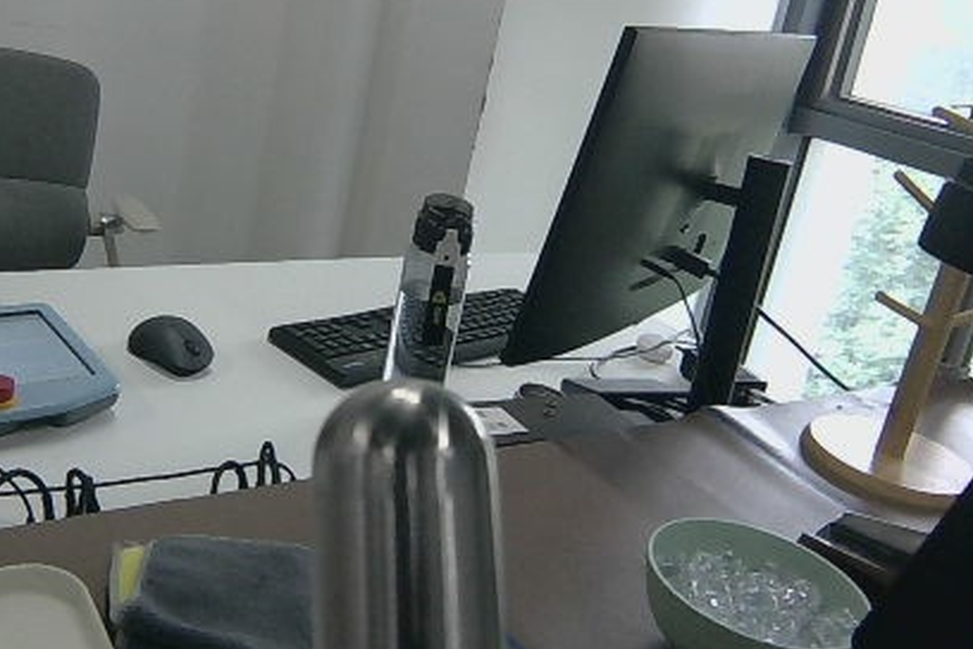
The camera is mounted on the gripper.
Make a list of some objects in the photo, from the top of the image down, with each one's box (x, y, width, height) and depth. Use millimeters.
black computer monitor: [501, 26, 312, 380]; 1120 mm
clear plastic bottle: [384, 193, 88, 191]; 1155 mm
black keyboard: [267, 289, 255, 98]; 1335 mm
black computer mouse: [126, 315, 89, 62]; 1243 mm

